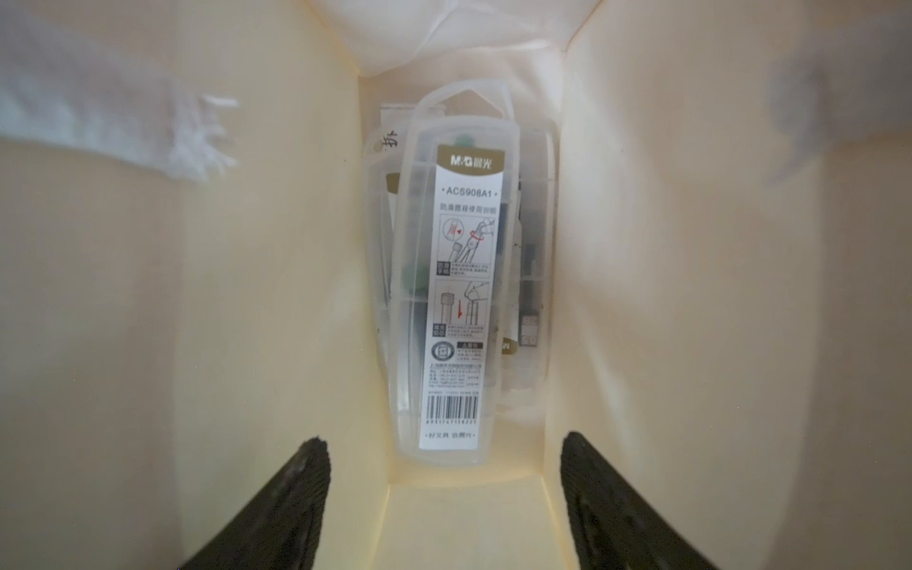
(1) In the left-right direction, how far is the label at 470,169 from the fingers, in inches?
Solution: 0.4 inches right.
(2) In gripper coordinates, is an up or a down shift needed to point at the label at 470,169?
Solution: Up.
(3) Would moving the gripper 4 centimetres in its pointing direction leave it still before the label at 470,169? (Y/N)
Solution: Y.
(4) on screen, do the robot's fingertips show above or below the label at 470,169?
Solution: Below.
